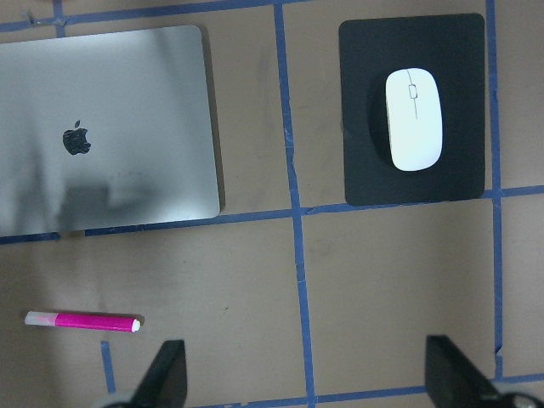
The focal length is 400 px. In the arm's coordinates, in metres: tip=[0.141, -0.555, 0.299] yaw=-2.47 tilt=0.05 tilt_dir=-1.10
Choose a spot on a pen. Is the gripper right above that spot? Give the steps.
Pen: pixel (84, 323)
Spot straight below the gripper: (282, 235)
Offset right in the image: about -0.238 m
Offset up in the image: about -0.098 m
Image right, in the arm's axes = (cos(yaw), sin(yaw)) = (cos(-2.47), sin(-2.47)) = (-0.783, -0.622)
Image up, in the arm's axes = (-sin(yaw), cos(yaw)) = (0.622, -0.783)
Move = offset right * image right + offset up * image up = -0.238 * (-0.783, -0.622) + (-0.098) * (0.622, -0.783) = (0.125, 0.225) m
Target = tip + move = (0.141, -0.555) + (0.125, 0.225) = (0.266, -0.330) m
Length of the move = sqrt(0.125^2 + 0.225^2) = 0.257 m
Lined up (within 0.02 m)? 0.257 >= 0.02, so no
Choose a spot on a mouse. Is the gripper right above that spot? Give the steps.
Mouse: pixel (413, 119)
Spot straight below the gripper: (282, 235)
Offset right in the image: about 0.143 m
Offset up in the image: about 0.127 m
Image right, in the arm's axes = (cos(yaw), sin(yaw)) = (cos(-2.47), sin(-2.47)) = (-0.783, -0.622)
Image up, in the arm's axes = (-sin(yaw), cos(yaw)) = (0.622, -0.783)
Move = offset right * image right + offset up * image up = 0.143 * (-0.783, -0.622) + 0.127 * (0.622, -0.783) = (-0.033, -0.188) m
Target = tip + move = (0.141, -0.555) + (-0.033, -0.188) = (0.108, -0.743) m
Length of the move = sqrt((-0.033)^2 + (-0.188)^2) = 0.191 m
Lined up (within 0.02 m)? 0.191 >= 0.02, so no
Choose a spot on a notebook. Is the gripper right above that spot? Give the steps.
Notebook: pixel (110, 127)
Spot straight below the gripper: (282, 235)
Offset right in the image: about -0.191 m
Offset up in the image: about 0.129 m
Image right, in the arm's axes = (cos(yaw), sin(yaw)) = (cos(-2.47), sin(-2.47)) = (-0.783, -0.622)
Image up, in the arm's axes = (-sin(yaw), cos(yaw)) = (0.622, -0.783)
Move = offset right * image right + offset up * image up = -0.191 * (-0.783, -0.622) + 0.129 * (0.622, -0.783) = (0.230, 0.018) m
Target = tip + move = (0.141, -0.555) + (0.230, 0.018) = (0.371, -0.537) m
Length of the move = sqrt(0.230^2 + 0.018^2) = 0.231 m
Lined up (within 0.02 m)? 0.231 >= 0.02, so no
